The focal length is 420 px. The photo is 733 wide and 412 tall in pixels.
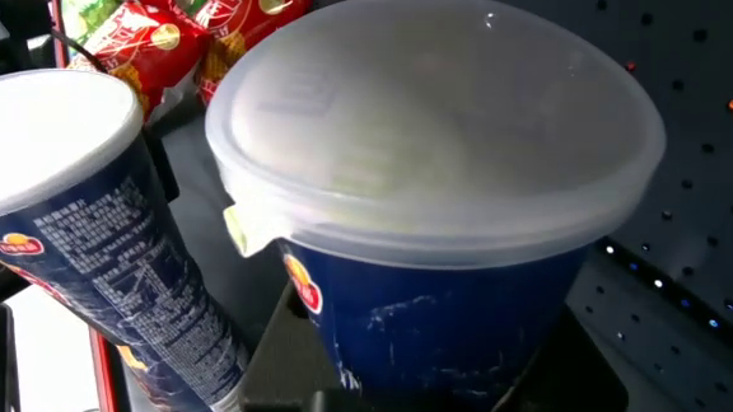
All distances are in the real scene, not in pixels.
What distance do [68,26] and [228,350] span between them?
657 mm

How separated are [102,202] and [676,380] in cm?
31.4

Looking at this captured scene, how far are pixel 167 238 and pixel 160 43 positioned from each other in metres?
0.374

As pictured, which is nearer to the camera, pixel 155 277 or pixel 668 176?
pixel 155 277

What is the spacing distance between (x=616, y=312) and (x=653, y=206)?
0.077 meters

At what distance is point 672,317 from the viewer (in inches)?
9.54

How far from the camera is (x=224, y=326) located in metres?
0.206

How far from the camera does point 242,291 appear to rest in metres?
0.332

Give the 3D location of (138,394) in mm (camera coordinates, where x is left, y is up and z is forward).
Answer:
(151, -125, 275)

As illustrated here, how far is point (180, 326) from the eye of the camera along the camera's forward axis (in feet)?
0.574

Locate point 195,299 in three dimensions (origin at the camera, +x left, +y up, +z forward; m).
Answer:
(0.073, -0.040, 0.179)

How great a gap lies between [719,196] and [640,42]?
0.290 feet

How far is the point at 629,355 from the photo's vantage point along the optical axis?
10.64 inches

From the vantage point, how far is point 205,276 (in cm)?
34.7

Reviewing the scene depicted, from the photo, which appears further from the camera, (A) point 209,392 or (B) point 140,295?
(A) point 209,392

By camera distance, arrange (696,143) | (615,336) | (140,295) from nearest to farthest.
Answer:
(140,295) → (696,143) → (615,336)

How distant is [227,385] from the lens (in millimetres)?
220

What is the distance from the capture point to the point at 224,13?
0.480m

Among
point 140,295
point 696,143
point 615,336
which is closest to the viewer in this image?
point 140,295

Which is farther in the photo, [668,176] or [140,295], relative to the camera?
[668,176]

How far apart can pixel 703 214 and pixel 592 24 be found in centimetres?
11.9

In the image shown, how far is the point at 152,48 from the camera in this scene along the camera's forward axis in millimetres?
449

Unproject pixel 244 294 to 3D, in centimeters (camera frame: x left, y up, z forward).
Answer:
(9.6, -7.0, 33.1)
